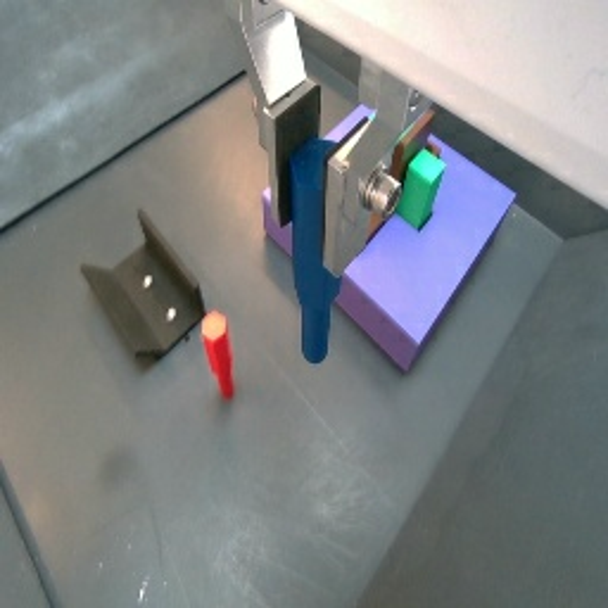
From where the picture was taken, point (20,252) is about 47.9 cm away.
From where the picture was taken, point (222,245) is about 49.2 cm away.
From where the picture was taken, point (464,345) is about 43.7 cm away.
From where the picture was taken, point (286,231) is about 46.0 cm away.
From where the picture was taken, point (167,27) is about 59.1 cm away.
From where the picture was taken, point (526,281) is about 48.1 cm away.
